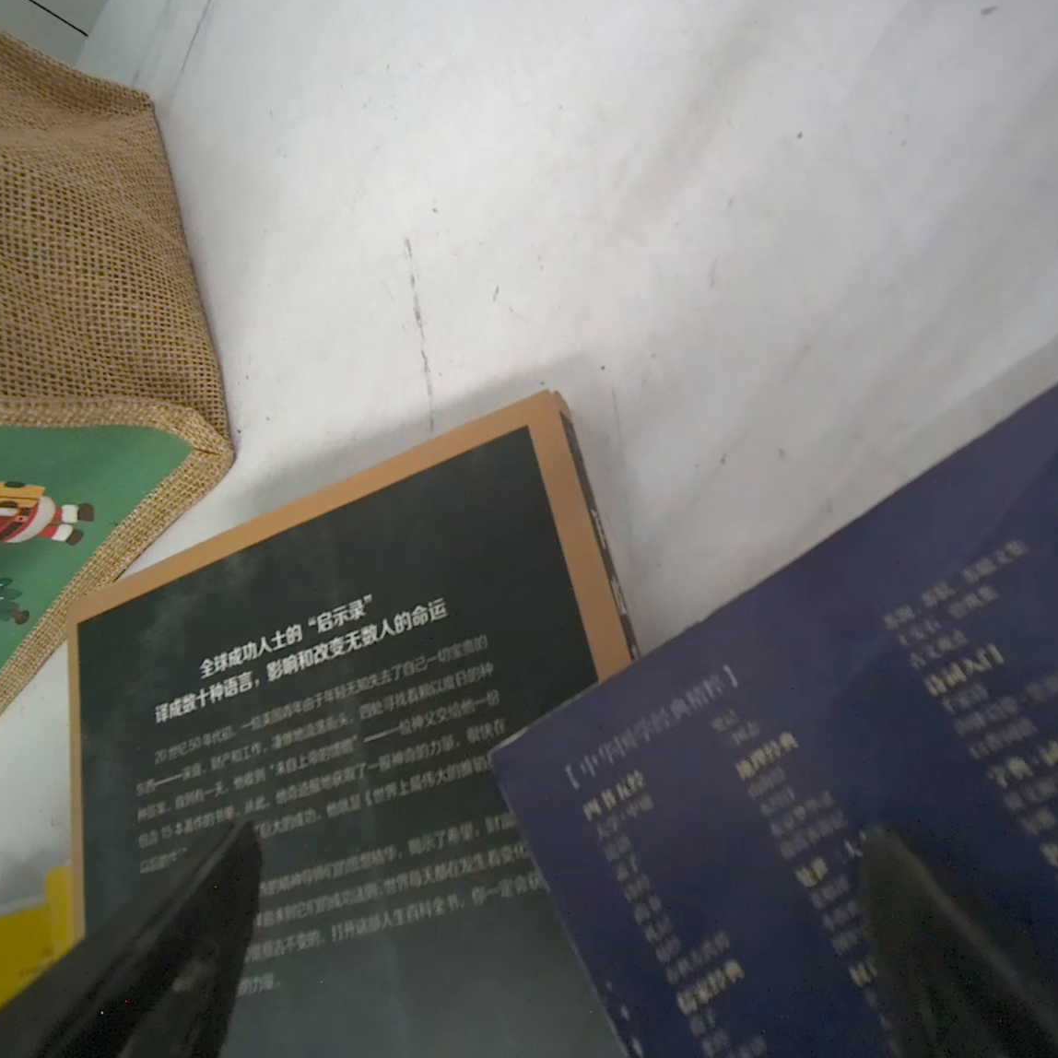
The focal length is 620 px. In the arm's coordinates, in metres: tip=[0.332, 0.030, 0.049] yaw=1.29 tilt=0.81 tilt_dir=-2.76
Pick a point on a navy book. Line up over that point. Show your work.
Navy book: at (1037, 672)
Spot straight below the gripper: (588, 841)
Offset right in the picture ≈ 0.063 m
Offset up in the picture ≈ 0.028 m
Picture right, in the arm's axes = (cos(yaw), sin(yaw)) = (cos(1.29), sin(1.29)) = (0.277, 0.961)
Picture up, in the arm's axes = (-sin(yaw), cos(yaw)) = (-0.961, 0.277)
Move = offset right * picture right + offset up * picture up = 0.063 * (0.277, 0.961) + 0.028 * (-0.961, 0.277) = (-0.009, 0.068) m
New position = tip + move = (0.332, 0.030) + (-0.009, 0.068) = (0.323, 0.098) m
Distance to move = sqrt((-0.009)^2 + 0.068^2) = 0.069 m
Lined up to begin with (within 0.02 m)? 0.069 >= 0.02, so no
